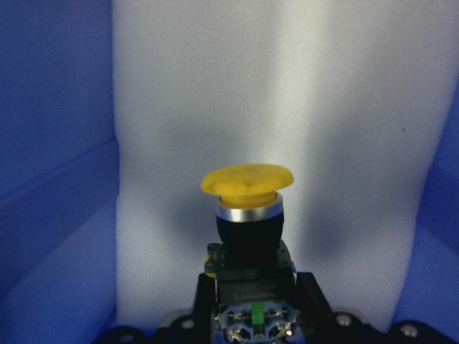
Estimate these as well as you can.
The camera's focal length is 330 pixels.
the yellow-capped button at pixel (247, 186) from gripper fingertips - 5.5 centimetres.
